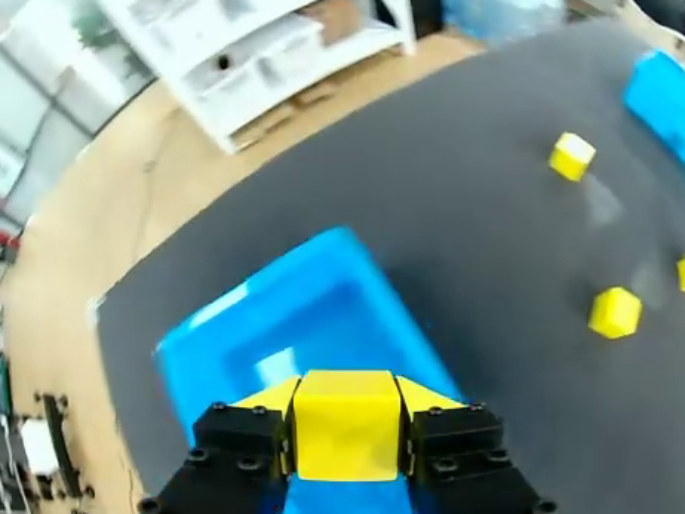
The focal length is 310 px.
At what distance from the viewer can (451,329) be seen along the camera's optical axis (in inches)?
9.06

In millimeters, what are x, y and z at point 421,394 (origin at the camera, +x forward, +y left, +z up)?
(95, -26, -46)

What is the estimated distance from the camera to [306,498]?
19.8 cm

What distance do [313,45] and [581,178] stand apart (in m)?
1.321

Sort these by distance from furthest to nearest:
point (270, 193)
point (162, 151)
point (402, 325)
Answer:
point (162, 151)
point (270, 193)
point (402, 325)

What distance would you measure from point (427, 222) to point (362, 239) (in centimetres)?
6.0

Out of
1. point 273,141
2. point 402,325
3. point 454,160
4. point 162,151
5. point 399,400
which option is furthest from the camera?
point 162,151

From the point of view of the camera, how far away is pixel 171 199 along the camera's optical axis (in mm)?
1402

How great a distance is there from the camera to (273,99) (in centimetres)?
129.2

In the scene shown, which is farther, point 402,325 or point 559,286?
point 559,286

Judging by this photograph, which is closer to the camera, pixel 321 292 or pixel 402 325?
pixel 402 325

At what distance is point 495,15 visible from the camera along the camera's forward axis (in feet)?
3.668

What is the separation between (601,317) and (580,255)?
0.063m

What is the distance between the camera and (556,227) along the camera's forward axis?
0.237 meters

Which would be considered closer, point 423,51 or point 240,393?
point 240,393

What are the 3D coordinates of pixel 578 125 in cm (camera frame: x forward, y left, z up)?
(26.9, -28.1, 16.0)

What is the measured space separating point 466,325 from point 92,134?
10.886ft

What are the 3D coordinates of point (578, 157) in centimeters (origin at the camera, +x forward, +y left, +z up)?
(22.5, -22.5, 9.7)

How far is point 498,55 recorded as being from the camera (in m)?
0.336

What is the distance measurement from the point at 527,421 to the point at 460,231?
0.559 feet

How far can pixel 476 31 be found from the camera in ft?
4.304

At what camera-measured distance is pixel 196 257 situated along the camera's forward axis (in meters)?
0.315

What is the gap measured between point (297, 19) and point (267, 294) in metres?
1.473
